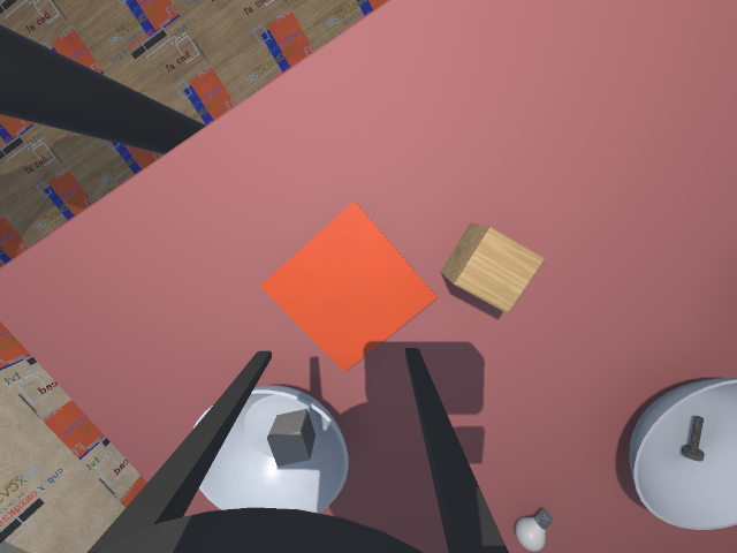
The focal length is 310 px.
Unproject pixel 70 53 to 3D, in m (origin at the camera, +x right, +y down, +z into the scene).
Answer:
(-0.762, -0.570, 0.794)

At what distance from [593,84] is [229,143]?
27.7 cm

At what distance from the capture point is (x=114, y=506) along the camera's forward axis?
44.5 centimetres

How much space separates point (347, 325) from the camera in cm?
26.6

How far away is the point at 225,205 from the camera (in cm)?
25.0

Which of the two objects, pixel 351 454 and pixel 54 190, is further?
pixel 54 190

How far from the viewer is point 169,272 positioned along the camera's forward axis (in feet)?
0.86

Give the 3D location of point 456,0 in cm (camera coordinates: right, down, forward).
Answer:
(6.2, -19.4, 21.8)

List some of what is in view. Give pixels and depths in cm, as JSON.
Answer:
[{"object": "bowl", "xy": [256, 468], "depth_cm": 29.2}, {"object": "bulb", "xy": [533, 530], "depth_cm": 30.1}, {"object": "tile", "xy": [349, 288], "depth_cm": 25.8}, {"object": "block", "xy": [492, 266], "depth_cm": 21.5}, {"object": "bolt", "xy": [694, 441], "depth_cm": 28.6}]

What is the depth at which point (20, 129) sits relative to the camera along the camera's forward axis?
0.83m

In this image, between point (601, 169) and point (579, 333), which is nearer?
point (601, 169)

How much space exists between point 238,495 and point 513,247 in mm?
309

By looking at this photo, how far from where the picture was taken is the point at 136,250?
0.847ft

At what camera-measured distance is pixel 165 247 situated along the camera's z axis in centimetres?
25.8

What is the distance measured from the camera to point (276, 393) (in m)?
0.24

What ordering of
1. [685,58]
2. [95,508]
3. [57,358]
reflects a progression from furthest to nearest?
[95,508] > [57,358] > [685,58]

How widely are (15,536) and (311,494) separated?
368 mm

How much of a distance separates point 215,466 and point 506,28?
41.9 cm
